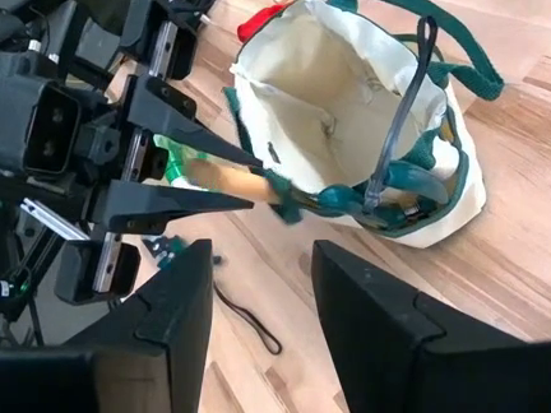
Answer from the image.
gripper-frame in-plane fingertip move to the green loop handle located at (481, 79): right: 132 millimetres, up: 30 millimetres
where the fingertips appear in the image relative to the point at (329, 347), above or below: above
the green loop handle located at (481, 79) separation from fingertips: 198 millimetres
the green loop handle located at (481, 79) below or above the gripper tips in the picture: above
